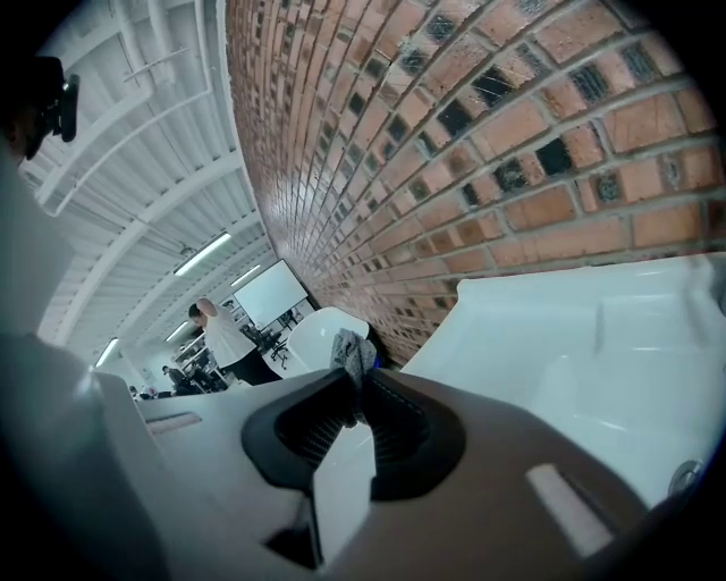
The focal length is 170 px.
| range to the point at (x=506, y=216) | 217 mm. |
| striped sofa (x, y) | Not found. |
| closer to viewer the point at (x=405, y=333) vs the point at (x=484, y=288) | The point at (x=484, y=288). |
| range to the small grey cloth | 107 mm. |
